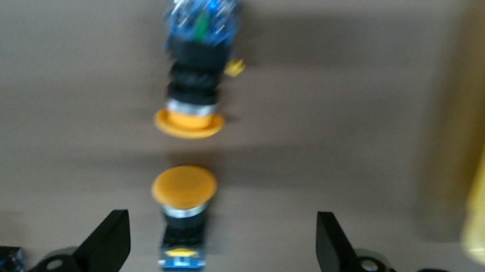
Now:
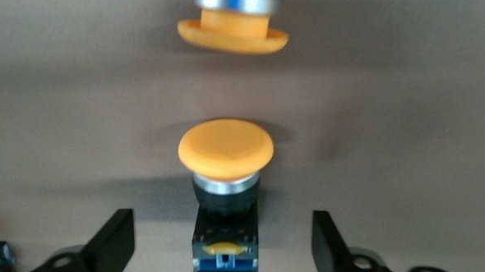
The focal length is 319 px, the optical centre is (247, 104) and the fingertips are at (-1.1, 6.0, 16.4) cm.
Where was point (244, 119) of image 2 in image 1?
[197, 165]
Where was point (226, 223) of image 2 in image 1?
[183, 235]
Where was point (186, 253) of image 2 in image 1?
[156, 256]
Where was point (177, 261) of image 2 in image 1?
[149, 262]
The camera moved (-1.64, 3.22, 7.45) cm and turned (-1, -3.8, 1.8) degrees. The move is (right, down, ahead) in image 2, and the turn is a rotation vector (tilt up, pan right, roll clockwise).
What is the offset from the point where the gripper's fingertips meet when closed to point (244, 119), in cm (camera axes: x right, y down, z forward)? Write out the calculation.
Match in image 1: (197, 165)
Lens distortion: small
Corrected for the turn = (197, 165) rotated by (1, 3.8, -1.8) degrees = (220, 160)
Disparity in y = 160 - 119 = 41 px
Pixels from centre = 160 - 104 = 56 px
Depth = (focal length * move down - pixels from centre * move ahead) / disparity = (319 * 3.22 - 56 * 7.45) / 41 = (1027.18 - 417.2) / 41 = 609.98 / 41 = 14.9 cm
Right of the camera = (x - centre x) * depth / focal length = (244 - 247) * 14.9 / 319 = -0.1 cm
Down from the camera = (y - centre y) * depth / focal length = (119 - 104) * 14.9 / 319 = 0.7 cm
Offset = (right, down, depth) - fingertips = (-0.1, 0.7, 14.9) - (-1.1, 6.0, 16.4) = (1.0, -5.3, -1.5) cm
Would the fingertips close on that exact spot? no
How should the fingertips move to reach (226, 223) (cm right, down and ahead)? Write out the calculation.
Match in image 1: (183, 235)
Lens distortion: small
Corrected for the turn = (183, 235) rotated by (1, 3.8, -1.8) degrees = (209, 229)
Disparity in x = 209 - 226 = -17 px
Pixels from centre = 209 - 247 = -38 px
Depth = (focal length * move right - pixels from centre * move ahead) / disparity = (319 * (-1.64) - (-38) * 7.45) / (-17) = (-523.16 - (-283.1)) / (-17) = -240.06 / (-17) = 14.1 cm
Right of the camera = (x - centre x) * depth / focal length = (226 - 247) * 14.1 / 319 = -0.9 cm
Down from the camera = (y - centre y) * depth / focal length = (223 - 104) * 14.1 / 319 = 5.3 cm
Offset = (right, down, depth) - fingertips = (-0.9, 5.3, 14.1) - (-1.1, 6.0, 16.4) = (0.2, -0.7, -2.3) cm
Would the fingertips close on that exact spot? yes
